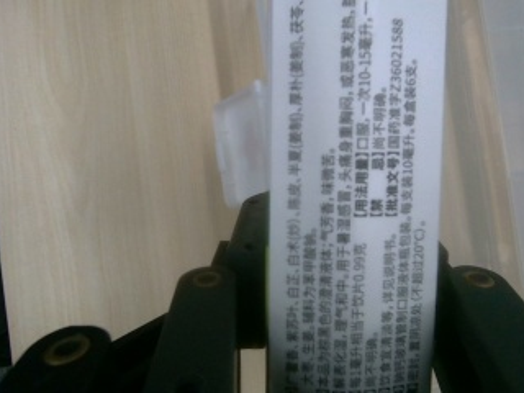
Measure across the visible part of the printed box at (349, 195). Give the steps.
Physical size ≈ 3.1 cm
Edge pixels: (272, 194), (439, 197)
Size in pixels = sqrt((439 - 272)^2 + (197 - 194)^2) = 167 px
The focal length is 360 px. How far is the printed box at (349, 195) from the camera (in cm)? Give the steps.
Distance = focal length * physical size / size in pixels = 360 * 3.1 / 167 = 6.7 cm
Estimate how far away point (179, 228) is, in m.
0.282
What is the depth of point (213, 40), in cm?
28.6
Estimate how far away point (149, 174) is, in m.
0.280
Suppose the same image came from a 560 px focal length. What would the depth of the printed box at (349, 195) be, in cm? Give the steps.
Distance = focal length * physical size / size in pixels = 560 * 3.1 / 167 = 10.4 cm
